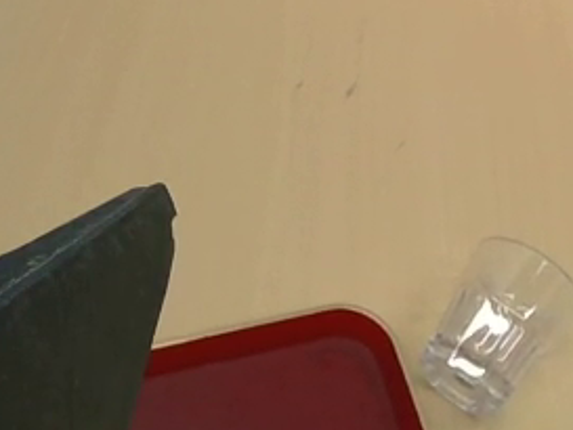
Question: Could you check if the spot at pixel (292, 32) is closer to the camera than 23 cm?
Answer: No.

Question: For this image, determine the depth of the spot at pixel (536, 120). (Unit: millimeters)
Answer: 527 mm, roughly.

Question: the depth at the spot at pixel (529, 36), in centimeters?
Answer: 57.7 cm, roughly.

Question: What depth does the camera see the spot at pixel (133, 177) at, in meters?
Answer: Around 0.486 m.

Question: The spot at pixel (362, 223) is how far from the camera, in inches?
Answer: Roughly 18.7 in.

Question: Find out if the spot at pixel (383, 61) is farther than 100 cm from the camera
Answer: No.

